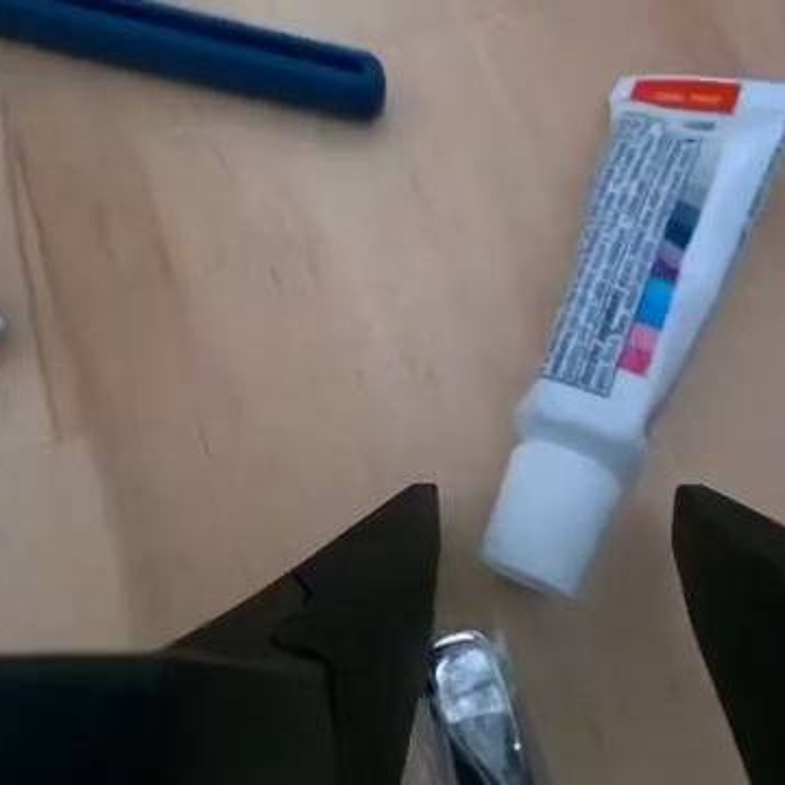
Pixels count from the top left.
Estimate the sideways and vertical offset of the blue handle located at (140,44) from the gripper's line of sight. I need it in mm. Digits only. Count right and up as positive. (-72, +72)
